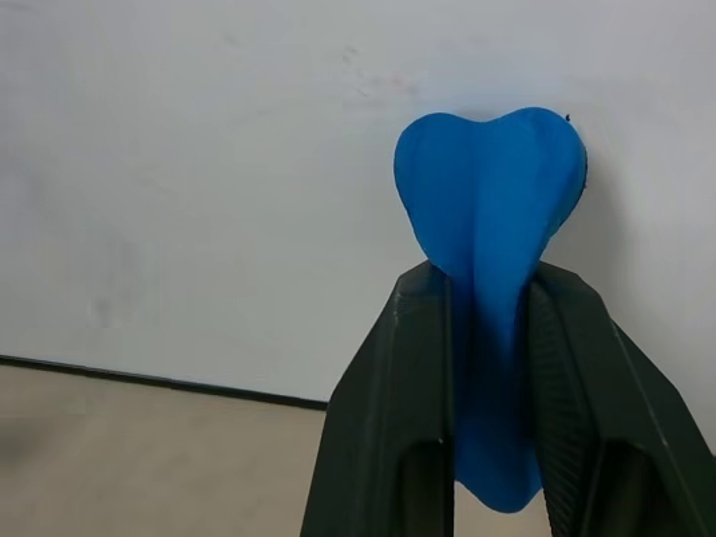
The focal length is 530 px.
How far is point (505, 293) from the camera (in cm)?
8.5
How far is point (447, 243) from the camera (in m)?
0.09
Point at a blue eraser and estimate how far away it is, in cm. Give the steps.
Pixel: (489, 188)
Opposite edges: (487, 122), (513, 510)
Size in the image = sqrt((513 - 487)**2 + (510 - 122)**2) = 389 px
Actual size ~ 6.7 cm
Distance = focal length * actual size / size in the image = 530 * 6.7 / 389 = 9.1 cm
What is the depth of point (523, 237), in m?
0.09
